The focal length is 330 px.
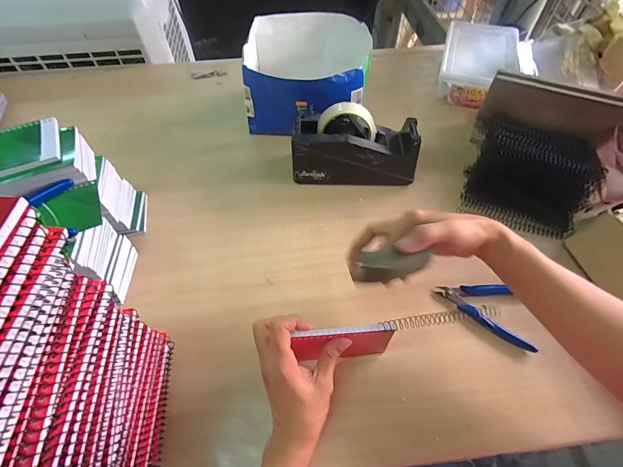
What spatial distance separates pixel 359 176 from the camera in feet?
1.913

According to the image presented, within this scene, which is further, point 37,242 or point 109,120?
point 109,120

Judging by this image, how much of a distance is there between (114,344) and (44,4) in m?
0.843

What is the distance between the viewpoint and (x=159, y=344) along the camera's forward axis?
384mm

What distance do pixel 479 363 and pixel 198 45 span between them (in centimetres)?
277.5

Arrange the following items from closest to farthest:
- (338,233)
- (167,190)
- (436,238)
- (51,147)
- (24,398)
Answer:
(24,398) → (436,238) → (51,147) → (338,233) → (167,190)

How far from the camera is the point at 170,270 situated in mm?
492

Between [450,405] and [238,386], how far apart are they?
252mm

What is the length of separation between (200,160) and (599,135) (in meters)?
0.721

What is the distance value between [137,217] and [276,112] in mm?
304

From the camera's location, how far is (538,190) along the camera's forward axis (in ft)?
1.714

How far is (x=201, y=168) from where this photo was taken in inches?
25.35

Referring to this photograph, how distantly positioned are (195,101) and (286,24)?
26.0 cm

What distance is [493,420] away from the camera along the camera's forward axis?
1.279ft

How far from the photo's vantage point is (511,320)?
0.450 metres

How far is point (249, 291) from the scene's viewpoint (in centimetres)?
47.4

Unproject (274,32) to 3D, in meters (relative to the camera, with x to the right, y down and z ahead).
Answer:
(-0.077, -0.413, 0.680)

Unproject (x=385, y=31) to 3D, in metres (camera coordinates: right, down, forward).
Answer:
(0.446, -1.231, 2.019)

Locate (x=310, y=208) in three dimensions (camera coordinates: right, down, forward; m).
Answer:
(-0.002, -0.044, 0.568)

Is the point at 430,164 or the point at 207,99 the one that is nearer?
the point at 430,164

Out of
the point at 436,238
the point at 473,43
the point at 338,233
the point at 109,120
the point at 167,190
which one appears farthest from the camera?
the point at 473,43

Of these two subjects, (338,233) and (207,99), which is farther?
(207,99)

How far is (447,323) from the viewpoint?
0.450 m
